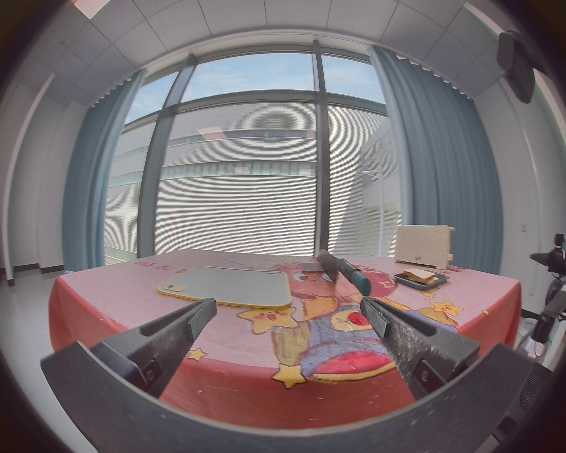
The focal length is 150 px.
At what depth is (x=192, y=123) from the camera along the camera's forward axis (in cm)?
113.9

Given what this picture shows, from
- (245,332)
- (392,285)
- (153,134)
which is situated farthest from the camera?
(153,134)

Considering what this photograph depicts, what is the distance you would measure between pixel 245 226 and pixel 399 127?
4.540 ft

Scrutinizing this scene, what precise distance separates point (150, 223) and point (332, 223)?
1.52 meters

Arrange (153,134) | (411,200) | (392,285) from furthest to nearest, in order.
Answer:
(153,134), (411,200), (392,285)

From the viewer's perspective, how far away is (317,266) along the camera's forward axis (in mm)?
459

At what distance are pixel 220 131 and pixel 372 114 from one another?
4.272 feet

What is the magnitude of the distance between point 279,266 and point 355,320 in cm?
34.1

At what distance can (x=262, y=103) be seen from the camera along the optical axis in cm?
109.8

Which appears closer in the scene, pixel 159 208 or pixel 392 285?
pixel 392 285

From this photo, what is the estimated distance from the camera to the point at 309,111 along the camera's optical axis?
1.07 metres

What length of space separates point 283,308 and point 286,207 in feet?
2.90

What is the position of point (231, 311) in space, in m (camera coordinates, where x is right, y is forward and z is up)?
(-0.080, 0.214, -0.132)

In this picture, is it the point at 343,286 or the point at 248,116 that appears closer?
the point at 343,286

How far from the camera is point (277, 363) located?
0.12 m

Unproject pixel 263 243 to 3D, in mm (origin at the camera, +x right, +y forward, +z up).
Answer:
(-137, 1085, -123)

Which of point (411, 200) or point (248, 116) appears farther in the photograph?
point (248, 116)

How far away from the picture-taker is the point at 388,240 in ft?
3.36

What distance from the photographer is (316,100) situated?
1036 millimetres

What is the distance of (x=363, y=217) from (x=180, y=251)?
1.14m

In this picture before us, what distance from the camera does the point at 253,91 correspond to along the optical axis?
1038 millimetres

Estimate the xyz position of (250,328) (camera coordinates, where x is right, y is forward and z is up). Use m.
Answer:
(-0.042, 0.175, -0.133)

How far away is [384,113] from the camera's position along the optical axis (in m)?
1.03
